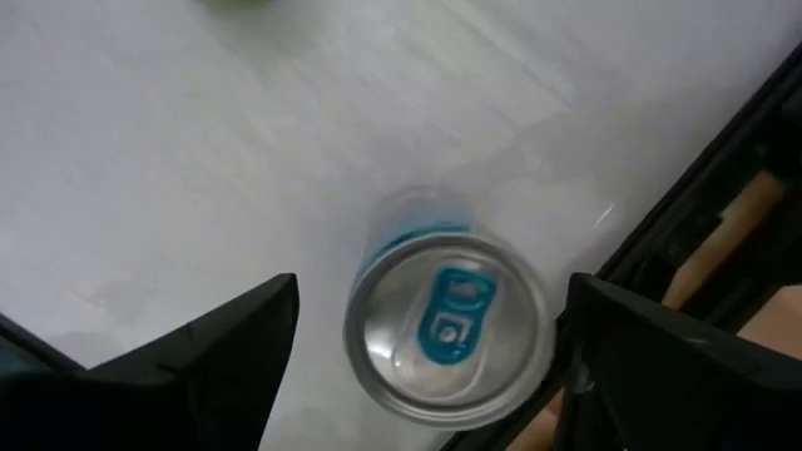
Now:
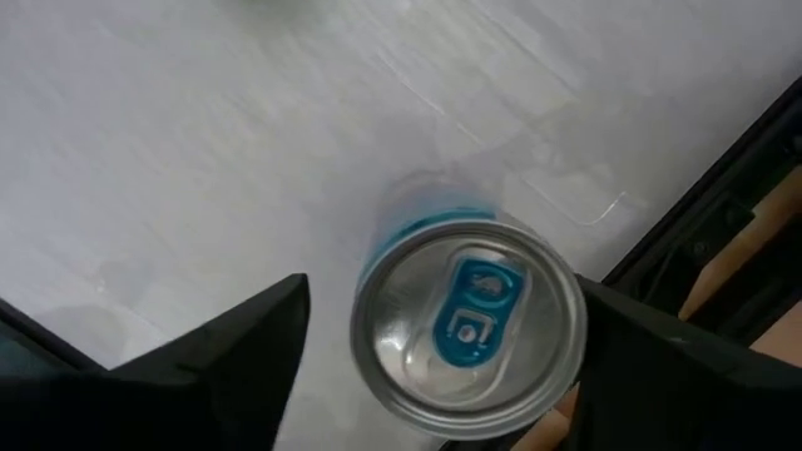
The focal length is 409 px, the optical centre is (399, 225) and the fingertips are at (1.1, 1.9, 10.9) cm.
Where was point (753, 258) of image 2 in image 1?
[727, 260]
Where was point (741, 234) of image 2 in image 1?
[713, 236]
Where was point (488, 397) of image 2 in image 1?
[469, 392]
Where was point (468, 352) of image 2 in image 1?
[449, 351]
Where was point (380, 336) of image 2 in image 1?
[371, 340]
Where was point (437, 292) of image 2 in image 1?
[420, 298]
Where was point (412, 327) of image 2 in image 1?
[400, 331]
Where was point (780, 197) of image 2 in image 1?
[748, 200]
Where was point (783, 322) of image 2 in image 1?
[758, 318]
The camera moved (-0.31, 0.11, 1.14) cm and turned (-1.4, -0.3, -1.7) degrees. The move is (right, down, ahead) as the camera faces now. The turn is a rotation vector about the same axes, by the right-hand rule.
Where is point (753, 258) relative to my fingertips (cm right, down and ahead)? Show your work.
Same point in image 1: (727, 260)
Lens distortion: small
Without the rotation = (727, 260) rotated by (1.4, 0.3, 1.7) degrees = (729, 260)
Parallax in x = 729 − 753 = -24 px
Pixels from centre = 729 − 399 = 330 px
Depth = (focal length × move right − pixels from centre × move ahead) / parallax = (409 × (-0.31) − 330 × 1.14) / (-24) = (-126.79 − 376.2) / (-24) = -502.99 / (-24) = 21.0 cm
Right of the camera ≈ 18.5 cm
Down from the camera ≈ 1.7 cm
Offset = (right, down, depth) − fingertips = (18.5, 1.7, 21.0) − (1.1, 1.9, 10.9) = (17.4, -0.2, 10.1) cm
If I closed now, would that point be between the fingertips? no
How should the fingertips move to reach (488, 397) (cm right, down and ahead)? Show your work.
Same point in image 1: (469, 392)
Lens distortion: small
Without the rotation = (469, 392) rotated by (1.4, 0.3, 1.7) degrees = (466, 383)
Parallax in x = 466 − 488 = -22 px
Pixels from centre = 466 − 399 = 67 px
Depth = (focal length × move right − pixels from centre × move ahead) / parallax = (409 × (-0.31) − 67 × 1.14) / (-22) = (-126.79 − 76.38) / (-22) = -203.17 / (-22) = 9.2 cm
Right of the camera = (x − centre x) × depth / focal length = (488 − 399) × 9.2 / 409 = 2.0 cm
Down from the camera = (y − centre y) × depth / focal length = (397 − 225) × 9.2 / 409 = 3.9 cm
Offset = (right, down, depth) − fingertips = (2.0, 3.9, 9.2) − (1.1, 1.9, 10.9) = (0.9, 2.0, -1.7) cm
If I closed now, would that point be between the fingertips? maybe
